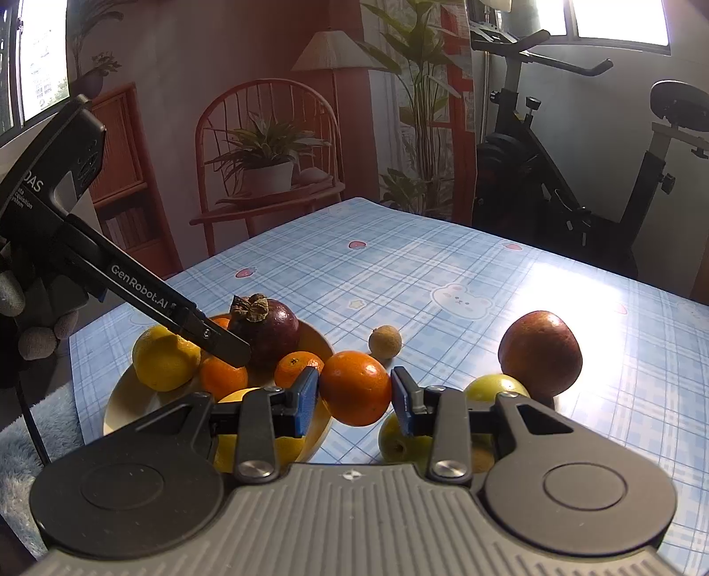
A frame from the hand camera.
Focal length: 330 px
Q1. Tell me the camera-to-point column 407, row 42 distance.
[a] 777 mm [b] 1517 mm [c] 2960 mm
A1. [a] 777 mm

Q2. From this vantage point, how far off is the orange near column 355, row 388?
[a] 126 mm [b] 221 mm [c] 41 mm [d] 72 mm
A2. [a] 126 mm

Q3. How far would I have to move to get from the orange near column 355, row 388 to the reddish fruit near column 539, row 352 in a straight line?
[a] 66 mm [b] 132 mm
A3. [b] 132 mm

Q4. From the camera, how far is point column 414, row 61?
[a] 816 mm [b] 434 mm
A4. [a] 816 mm

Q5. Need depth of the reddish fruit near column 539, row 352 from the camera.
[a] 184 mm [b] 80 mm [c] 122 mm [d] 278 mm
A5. [a] 184 mm

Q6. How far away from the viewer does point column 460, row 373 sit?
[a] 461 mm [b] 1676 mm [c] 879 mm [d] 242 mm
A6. [d] 242 mm

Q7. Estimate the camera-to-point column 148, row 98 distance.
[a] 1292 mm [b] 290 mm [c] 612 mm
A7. [c] 612 mm

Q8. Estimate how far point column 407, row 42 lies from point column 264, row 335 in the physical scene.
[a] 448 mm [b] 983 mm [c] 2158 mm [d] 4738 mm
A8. [b] 983 mm

